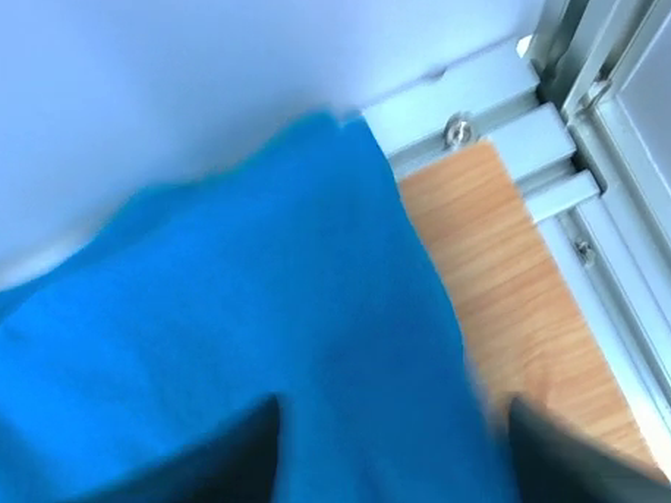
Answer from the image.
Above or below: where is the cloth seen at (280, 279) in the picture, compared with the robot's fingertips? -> above
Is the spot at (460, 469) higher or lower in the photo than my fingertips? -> lower
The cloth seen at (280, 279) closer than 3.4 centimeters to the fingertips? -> no
